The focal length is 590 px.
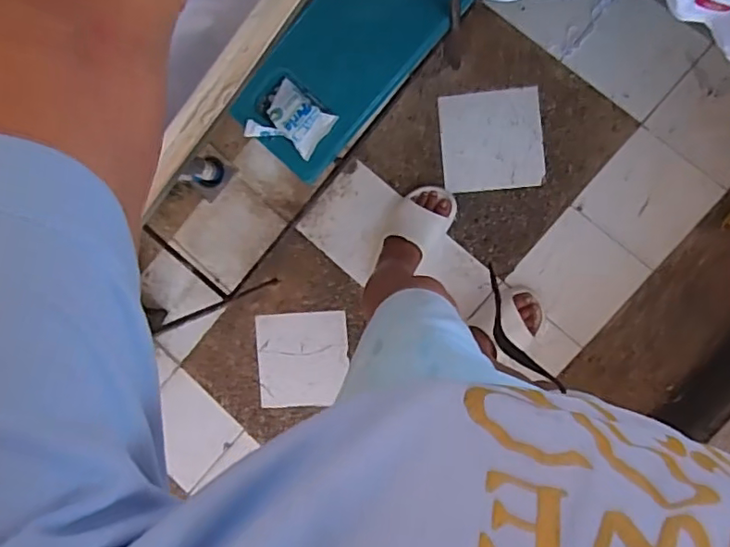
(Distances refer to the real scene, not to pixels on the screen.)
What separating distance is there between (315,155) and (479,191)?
405mm

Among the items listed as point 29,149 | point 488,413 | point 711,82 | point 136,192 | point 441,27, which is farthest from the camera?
point 711,82

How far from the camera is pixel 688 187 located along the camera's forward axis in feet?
3.718

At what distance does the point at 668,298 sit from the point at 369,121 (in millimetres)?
692

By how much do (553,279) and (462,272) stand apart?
0.178 metres

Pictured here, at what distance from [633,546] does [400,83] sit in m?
0.836

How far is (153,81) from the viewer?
207 millimetres

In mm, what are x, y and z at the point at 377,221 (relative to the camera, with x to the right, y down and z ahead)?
(23, -111, 1211)

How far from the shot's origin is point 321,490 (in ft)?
0.554

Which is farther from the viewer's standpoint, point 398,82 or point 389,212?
point 389,212

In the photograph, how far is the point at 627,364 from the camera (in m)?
1.190

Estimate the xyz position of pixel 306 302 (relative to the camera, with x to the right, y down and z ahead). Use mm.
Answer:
(-127, 57, 1261)

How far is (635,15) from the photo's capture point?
1.077 m

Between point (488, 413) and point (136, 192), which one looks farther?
point (488, 413)

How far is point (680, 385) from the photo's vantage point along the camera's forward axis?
47.28 inches

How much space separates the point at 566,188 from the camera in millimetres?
1158

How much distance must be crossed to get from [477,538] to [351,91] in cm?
83.4

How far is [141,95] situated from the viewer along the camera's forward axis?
19.9cm

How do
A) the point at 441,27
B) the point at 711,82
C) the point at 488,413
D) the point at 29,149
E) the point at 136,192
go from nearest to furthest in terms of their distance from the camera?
1. the point at 29,149
2. the point at 136,192
3. the point at 488,413
4. the point at 441,27
5. the point at 711,82

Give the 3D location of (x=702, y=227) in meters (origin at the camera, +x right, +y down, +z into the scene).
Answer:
(0.640, -0.093, 1.138)

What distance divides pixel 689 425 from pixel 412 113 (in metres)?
0.779

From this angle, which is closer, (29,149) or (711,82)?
(29,149)

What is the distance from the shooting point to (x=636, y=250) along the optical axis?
1.147 meters
